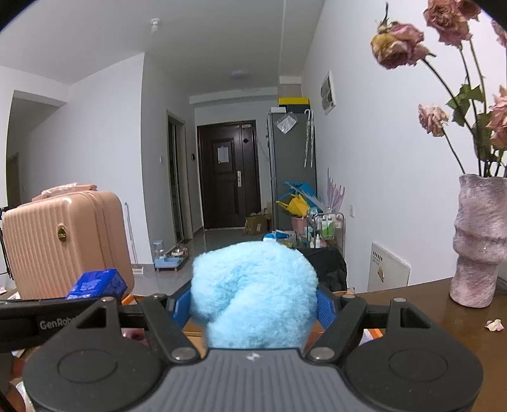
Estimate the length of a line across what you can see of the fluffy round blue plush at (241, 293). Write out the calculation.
Actual size: about 6.5 cm
Endpoints: (191, 294), (316, 292)
Apparent size = sqrt((316 - 191)^2 + (294 - 292)^2) = 125 px
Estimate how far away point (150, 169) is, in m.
2.597
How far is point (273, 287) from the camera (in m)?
0.113
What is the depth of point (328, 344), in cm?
6.1
